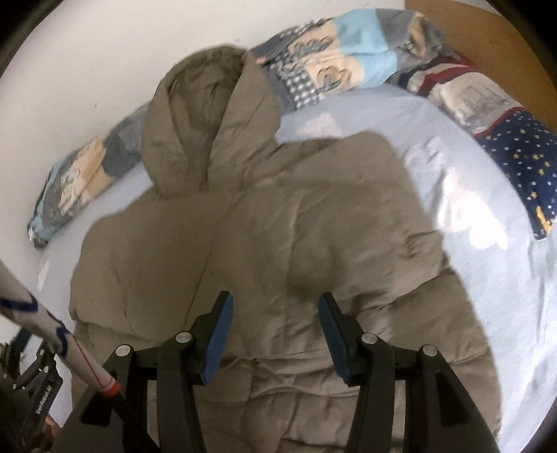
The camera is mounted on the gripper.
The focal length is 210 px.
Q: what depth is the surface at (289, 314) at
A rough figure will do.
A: Looks like 13 cm.
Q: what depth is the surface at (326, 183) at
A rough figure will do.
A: Looks like 20 cm.
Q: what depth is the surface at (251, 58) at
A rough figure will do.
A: Looks like 27 cm.
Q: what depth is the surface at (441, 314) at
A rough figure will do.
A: Looks like 13 cm.
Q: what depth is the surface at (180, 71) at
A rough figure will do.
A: Looks like 28 cm.
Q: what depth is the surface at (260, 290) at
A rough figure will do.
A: Looks like 14 cm.
